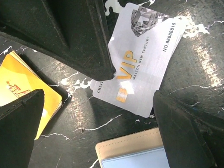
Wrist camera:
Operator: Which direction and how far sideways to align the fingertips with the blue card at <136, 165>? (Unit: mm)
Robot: 33 millimetres right
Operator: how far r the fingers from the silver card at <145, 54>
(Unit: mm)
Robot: 54 millimetres
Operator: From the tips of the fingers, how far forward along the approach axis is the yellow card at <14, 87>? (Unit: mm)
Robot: 34 millimetres
